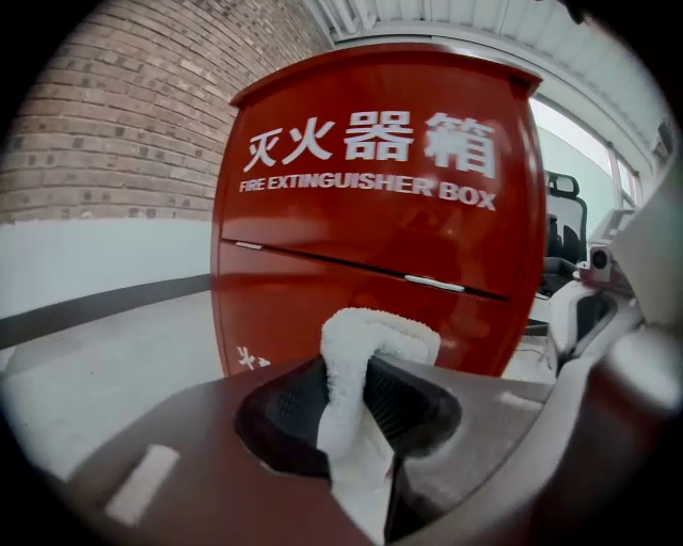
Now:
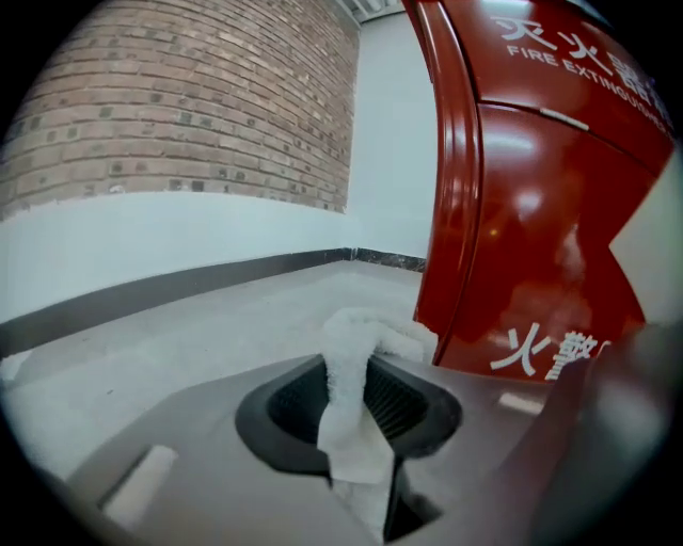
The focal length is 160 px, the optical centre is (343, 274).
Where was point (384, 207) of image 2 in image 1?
hidden
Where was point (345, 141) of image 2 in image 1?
hidden
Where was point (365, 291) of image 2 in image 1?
hidden
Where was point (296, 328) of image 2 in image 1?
[216, 334]
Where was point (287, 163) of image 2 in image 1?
hidden
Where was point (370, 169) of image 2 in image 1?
hidden
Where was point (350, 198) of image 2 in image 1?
hidden
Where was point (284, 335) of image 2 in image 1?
[206, 338]
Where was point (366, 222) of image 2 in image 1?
hidden
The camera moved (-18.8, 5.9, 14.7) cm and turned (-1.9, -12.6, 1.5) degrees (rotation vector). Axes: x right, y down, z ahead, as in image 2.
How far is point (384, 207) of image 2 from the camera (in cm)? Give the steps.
In image 1: hidden, so can't triangulate
Depth by eye ≈ 103.5 cm
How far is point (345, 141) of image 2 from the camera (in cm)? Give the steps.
In image 1: hidden, so can't triangulate
Depth by eye ≈ 97.8 cm
